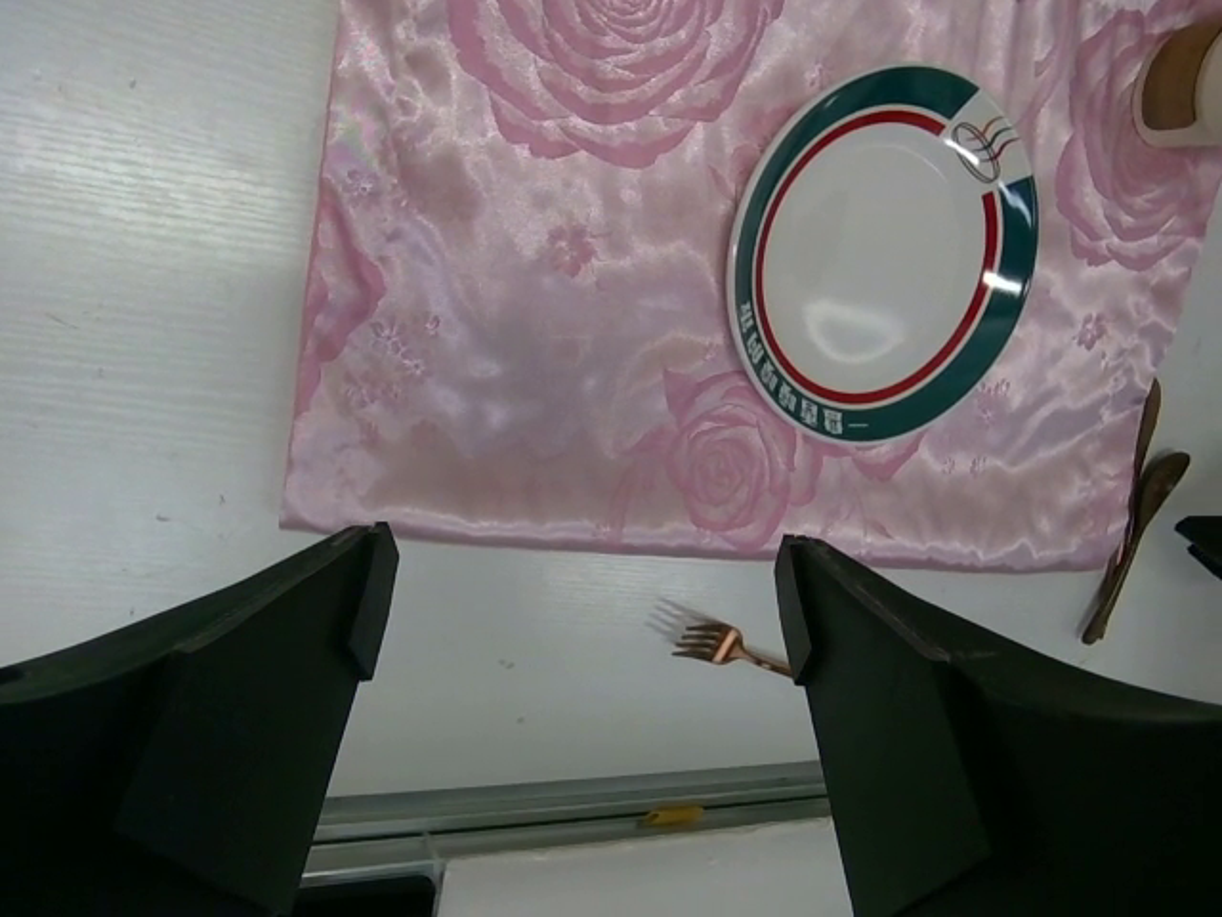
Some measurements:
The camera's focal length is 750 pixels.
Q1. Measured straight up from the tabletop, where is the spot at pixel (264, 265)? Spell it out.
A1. Zero centimetres

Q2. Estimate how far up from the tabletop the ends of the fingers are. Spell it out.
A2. Twenty-three centimetres

